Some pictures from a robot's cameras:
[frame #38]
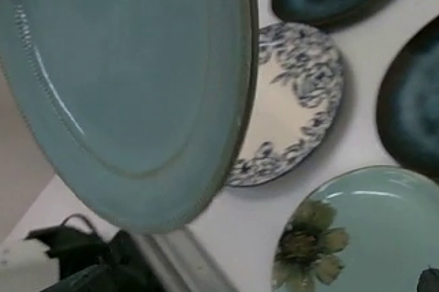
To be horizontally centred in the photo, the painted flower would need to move left.
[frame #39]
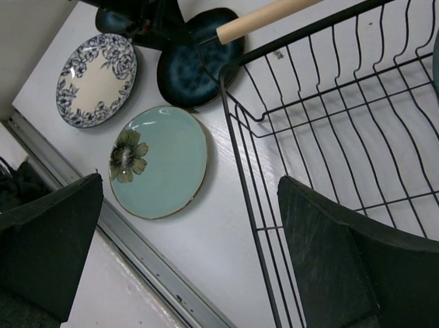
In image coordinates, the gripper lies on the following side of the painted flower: right.
